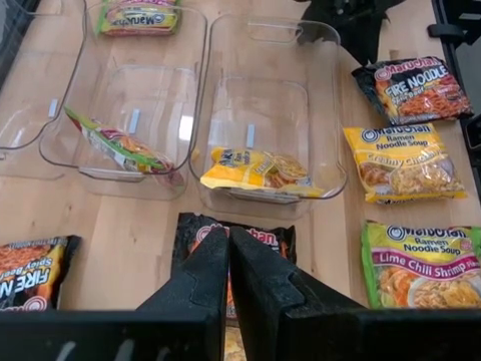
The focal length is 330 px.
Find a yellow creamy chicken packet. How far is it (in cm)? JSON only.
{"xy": [403, 160], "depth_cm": 42.5}
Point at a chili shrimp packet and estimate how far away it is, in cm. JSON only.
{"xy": [421, 264], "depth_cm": 37.1}
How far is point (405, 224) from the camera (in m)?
0.426
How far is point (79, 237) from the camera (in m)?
0.420
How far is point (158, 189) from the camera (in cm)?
44.7
